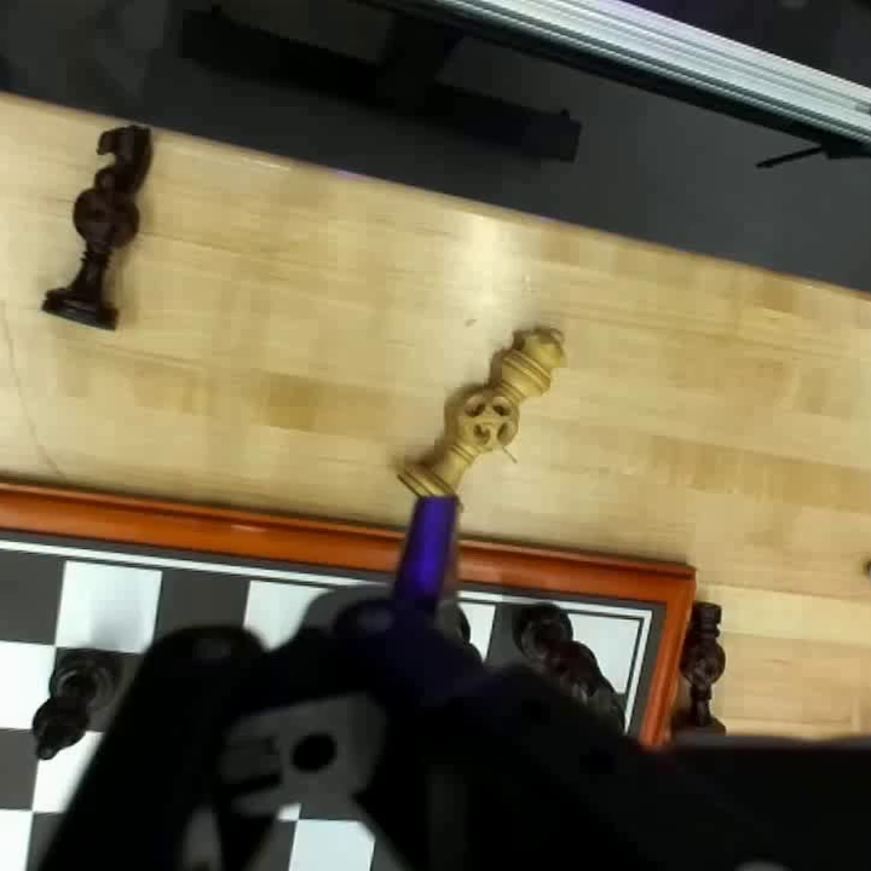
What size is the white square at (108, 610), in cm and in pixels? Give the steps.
Physical size ≈ 3.8 cm
Opposite edges: (104, 649), (113, 566)
Size in the image = √((113 - 104)² + (649 - 566)²) = 83 px
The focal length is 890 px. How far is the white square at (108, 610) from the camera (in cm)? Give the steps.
Distance from the camera = focal length × physical size / size in the image = 890 × 3.8 / 83 = 40.7 cm
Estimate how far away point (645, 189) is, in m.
1.234
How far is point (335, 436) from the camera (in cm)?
42.6
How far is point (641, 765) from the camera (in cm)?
8.3
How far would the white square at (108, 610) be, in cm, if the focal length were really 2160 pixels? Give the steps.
Distance from the camera = focal length × physical size / size in the image = 2160 × 3.8 / 83 = 98.9 cm
